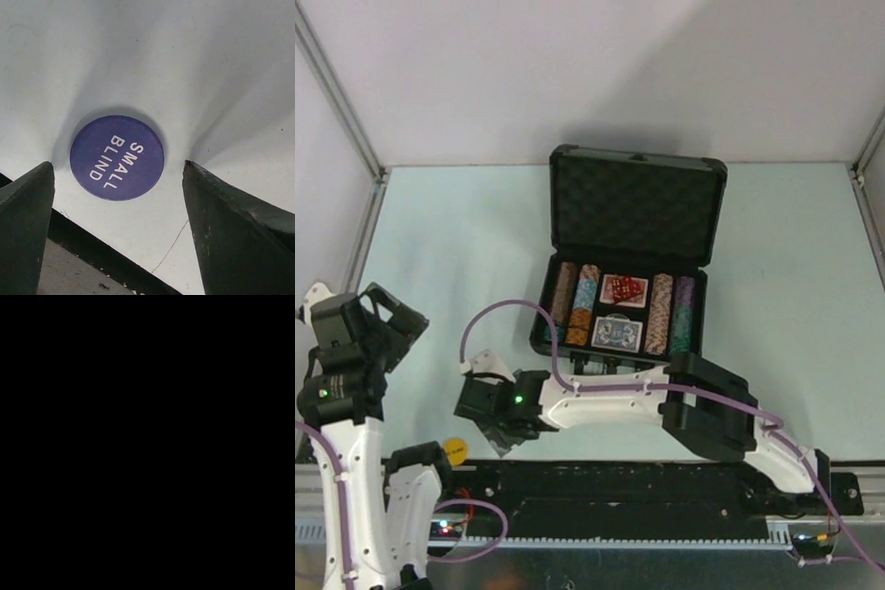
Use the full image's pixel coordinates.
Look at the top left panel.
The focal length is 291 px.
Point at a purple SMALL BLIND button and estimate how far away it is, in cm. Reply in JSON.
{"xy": [117, 158], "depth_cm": 14.7}
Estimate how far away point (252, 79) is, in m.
0.13
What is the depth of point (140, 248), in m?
0.17
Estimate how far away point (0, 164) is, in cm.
15.3
